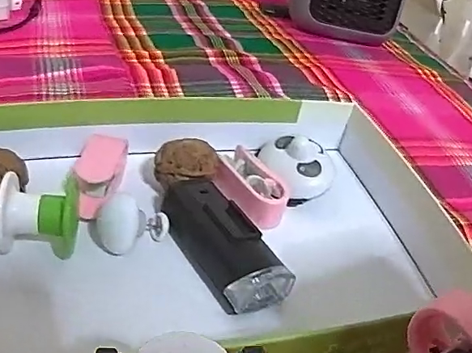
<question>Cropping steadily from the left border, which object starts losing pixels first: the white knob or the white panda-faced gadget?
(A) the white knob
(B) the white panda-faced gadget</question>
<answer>A</answer>
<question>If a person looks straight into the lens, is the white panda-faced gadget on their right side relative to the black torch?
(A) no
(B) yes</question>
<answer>A</answer>
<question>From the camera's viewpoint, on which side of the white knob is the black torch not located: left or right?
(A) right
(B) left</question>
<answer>B</answer>
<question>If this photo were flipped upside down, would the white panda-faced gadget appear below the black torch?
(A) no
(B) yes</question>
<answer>B</answer>
